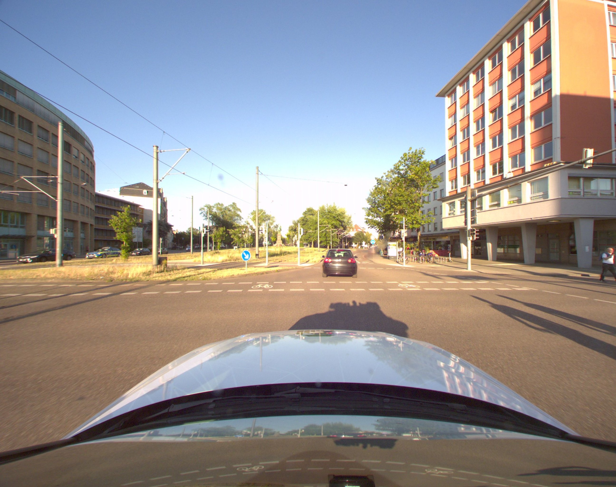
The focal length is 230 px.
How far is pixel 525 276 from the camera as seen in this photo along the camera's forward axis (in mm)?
13400

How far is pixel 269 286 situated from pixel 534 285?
11.0 meters

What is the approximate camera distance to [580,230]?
18.5m

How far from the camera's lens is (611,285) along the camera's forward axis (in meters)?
9.81

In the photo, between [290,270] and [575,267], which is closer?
[290,270]

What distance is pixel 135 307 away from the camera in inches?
229

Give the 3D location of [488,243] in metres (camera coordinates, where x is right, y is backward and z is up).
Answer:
(20.68, -26.98, -0.20)

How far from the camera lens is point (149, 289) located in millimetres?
8296

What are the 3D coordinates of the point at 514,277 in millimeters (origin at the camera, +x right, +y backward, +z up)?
(11032, -12585, -1893)

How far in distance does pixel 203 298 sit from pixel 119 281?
257 inches

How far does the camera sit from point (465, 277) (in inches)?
479

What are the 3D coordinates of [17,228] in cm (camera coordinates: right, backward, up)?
(-4370, -3413, 194)

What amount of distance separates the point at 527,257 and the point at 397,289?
2346 cm

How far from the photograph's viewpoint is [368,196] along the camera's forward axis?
4089 cm

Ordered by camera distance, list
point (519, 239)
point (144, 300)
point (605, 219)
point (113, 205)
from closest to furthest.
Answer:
1. point (144, 300)
2. point (605, 219)
3. point (519, 239)
4. point (113, 205)

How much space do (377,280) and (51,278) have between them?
48.0ft

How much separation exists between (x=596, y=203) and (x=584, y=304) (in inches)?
790

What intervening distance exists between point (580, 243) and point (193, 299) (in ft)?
91.1

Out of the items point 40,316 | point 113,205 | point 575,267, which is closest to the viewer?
point 40,316

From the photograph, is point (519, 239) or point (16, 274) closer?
point (16, 274)

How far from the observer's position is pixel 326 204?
78.8 m

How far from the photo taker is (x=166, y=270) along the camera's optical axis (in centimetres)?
1357

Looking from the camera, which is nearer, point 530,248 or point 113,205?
point 530,248
